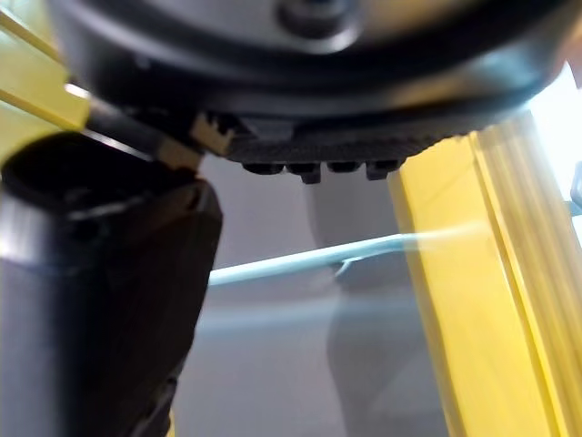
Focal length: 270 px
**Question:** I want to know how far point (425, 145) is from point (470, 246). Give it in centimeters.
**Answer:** 21.3 centimeters

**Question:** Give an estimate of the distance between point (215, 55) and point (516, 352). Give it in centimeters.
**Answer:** 24.3 centimeters

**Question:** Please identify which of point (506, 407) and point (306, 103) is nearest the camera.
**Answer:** point (306, 103)

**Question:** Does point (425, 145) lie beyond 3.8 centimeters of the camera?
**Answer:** yes

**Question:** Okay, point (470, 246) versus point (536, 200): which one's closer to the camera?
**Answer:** point (536, 200)

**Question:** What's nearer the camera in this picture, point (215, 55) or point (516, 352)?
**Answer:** point (215, 55)

